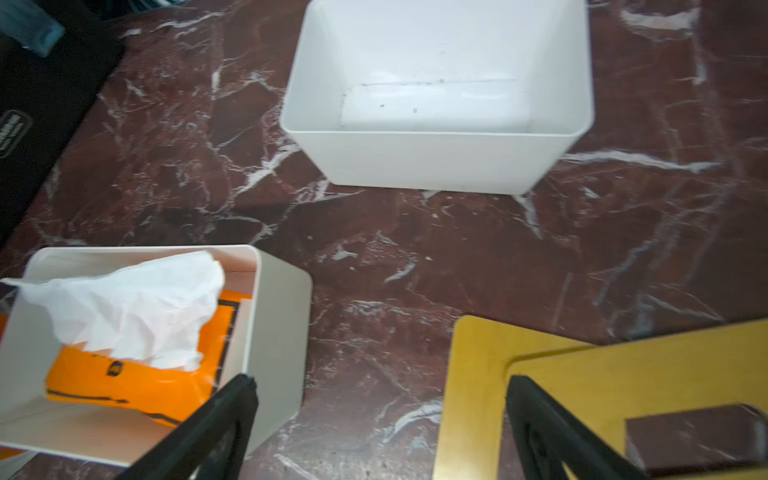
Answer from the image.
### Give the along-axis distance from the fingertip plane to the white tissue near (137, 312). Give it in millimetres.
90 millimetres

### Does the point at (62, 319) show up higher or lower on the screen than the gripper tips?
higher

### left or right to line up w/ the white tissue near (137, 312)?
left

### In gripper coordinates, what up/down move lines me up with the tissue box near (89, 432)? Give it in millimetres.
115 millimetres down

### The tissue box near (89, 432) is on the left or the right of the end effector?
left

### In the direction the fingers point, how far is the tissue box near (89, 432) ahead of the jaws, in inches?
1.9 inches

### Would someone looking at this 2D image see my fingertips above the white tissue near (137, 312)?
no

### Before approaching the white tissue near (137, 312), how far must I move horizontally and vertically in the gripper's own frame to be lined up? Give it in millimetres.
178 millimetres to the left; 48 millimetres down

